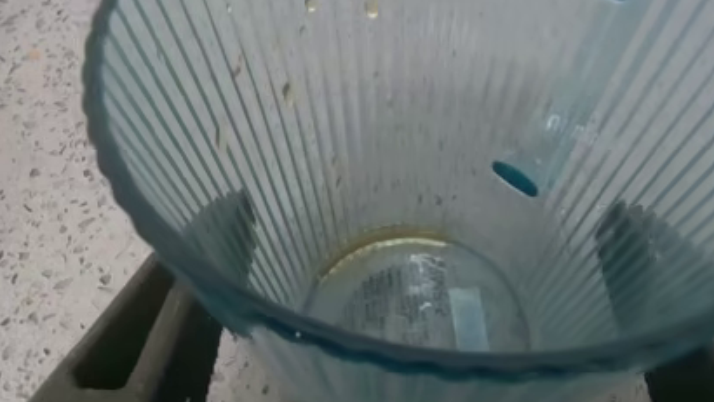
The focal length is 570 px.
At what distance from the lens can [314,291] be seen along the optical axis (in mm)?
163

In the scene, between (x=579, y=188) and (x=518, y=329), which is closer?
(x=579, y=188)

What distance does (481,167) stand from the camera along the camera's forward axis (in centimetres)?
15.1

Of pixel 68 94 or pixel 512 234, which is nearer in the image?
pixel 512 234

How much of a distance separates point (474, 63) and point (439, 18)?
0.53 inches

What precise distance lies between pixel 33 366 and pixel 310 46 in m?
0.114

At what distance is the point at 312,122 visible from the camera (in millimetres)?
136

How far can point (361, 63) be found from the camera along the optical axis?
13.4cm

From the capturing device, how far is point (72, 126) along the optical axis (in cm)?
20.2

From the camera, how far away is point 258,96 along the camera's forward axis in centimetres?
12.1

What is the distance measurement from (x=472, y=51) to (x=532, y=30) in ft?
0.047

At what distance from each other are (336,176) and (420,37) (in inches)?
1.61

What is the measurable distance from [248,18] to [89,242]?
0.100 m

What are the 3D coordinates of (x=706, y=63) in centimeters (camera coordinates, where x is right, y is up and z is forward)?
(6.0, 2.4, 9.7)

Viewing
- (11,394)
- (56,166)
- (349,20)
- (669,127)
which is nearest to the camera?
(669,127)

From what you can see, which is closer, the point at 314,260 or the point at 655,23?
the point at 655,23

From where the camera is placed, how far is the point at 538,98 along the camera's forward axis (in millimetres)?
131

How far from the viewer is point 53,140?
0.198 m

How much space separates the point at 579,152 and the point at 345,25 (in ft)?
0.195

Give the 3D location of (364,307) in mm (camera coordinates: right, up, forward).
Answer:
(2, -31, 161)

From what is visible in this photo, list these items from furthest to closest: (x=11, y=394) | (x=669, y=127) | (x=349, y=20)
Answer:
(x=11, y=394), (x=349, y=20), (x=669, y=127)

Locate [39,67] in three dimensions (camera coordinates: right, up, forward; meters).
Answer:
(-0.119, 0.050, 0.219)

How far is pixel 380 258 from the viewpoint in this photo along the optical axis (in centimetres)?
16.9
